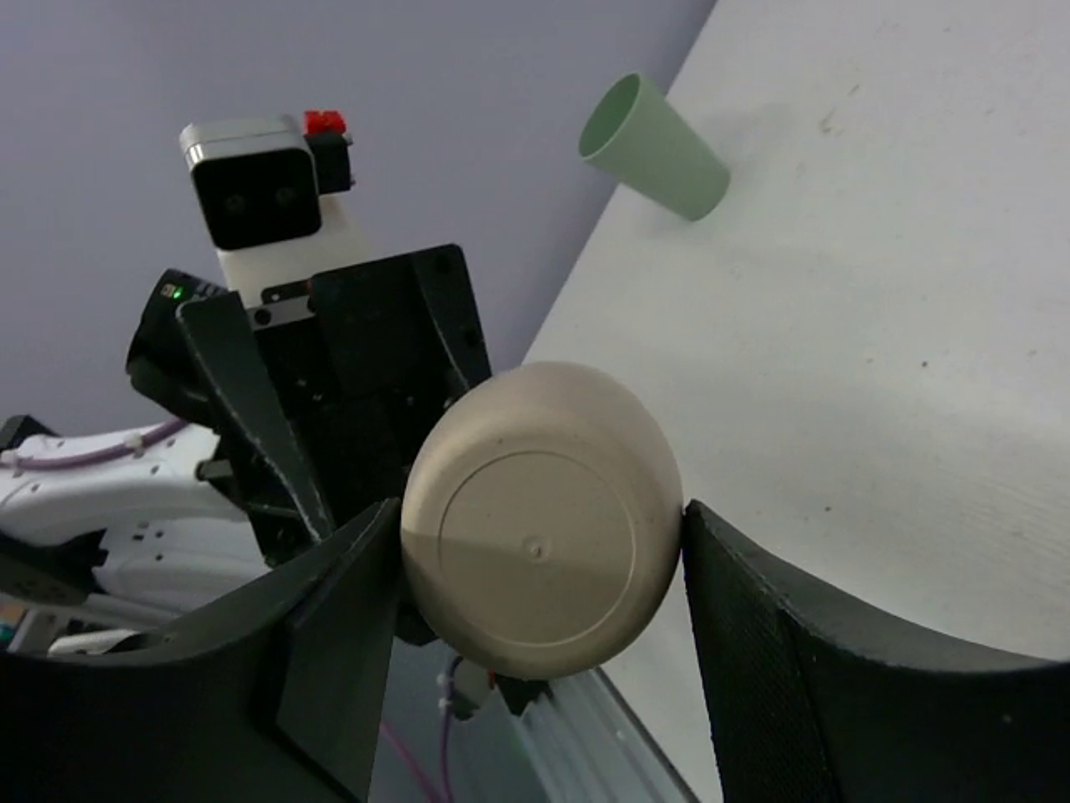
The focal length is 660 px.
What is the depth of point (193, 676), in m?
0.059
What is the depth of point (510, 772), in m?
0.531
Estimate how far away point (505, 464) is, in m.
0.119
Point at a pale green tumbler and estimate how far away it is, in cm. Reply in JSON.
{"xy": [637, 138], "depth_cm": 55.2}
